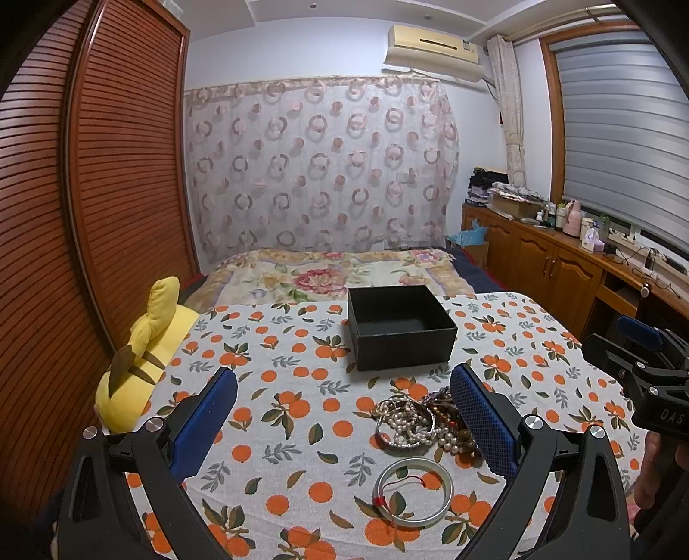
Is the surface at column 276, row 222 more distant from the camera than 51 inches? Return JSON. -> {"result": true}
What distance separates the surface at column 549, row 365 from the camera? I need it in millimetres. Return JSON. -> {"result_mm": 304}
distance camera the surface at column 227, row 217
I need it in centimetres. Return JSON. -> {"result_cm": 204.7}
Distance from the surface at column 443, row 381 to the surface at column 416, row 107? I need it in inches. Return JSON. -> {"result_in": 89.8}
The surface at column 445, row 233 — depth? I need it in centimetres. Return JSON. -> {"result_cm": 226.9}
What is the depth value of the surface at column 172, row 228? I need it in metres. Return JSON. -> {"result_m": 1.009}
